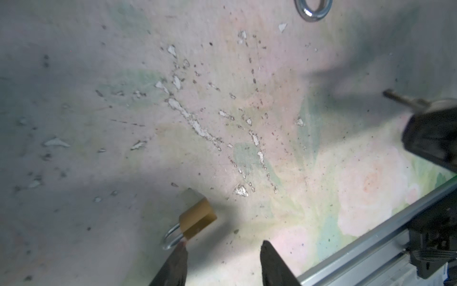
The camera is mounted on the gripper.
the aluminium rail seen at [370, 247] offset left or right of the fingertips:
right by 158 mm
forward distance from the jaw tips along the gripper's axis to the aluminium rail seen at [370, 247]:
47 mm
